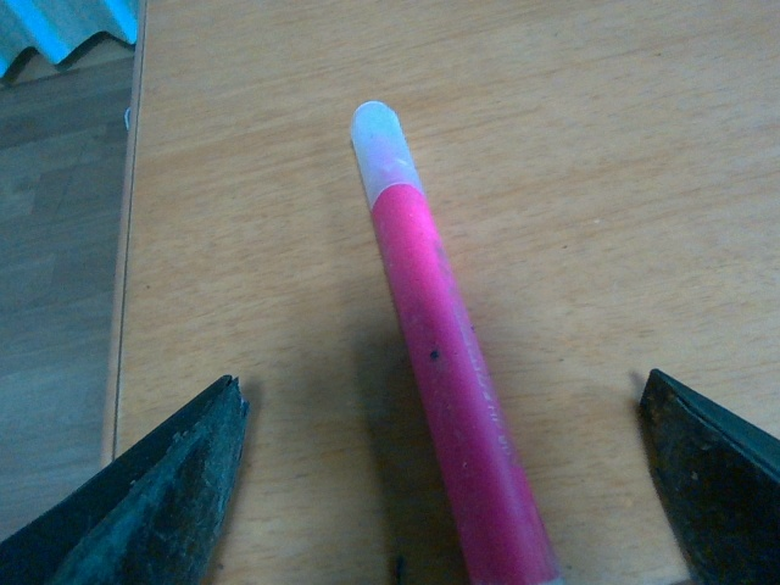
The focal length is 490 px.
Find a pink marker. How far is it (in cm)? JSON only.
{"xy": [505, 542], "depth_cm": 8.4}
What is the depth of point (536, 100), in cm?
16.2
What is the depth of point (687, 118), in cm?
15.0
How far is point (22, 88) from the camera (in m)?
1.081
